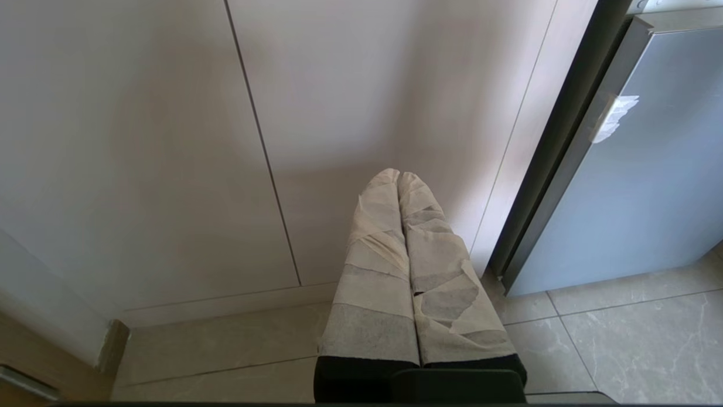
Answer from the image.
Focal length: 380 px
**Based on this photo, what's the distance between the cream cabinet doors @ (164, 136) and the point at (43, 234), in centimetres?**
33.6 cm

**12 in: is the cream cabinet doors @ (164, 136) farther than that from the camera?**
yes

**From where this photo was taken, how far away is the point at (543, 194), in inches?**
33.8 in

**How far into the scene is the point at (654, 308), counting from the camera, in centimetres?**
112.3 cm

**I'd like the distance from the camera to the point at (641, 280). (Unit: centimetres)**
118.2 cm

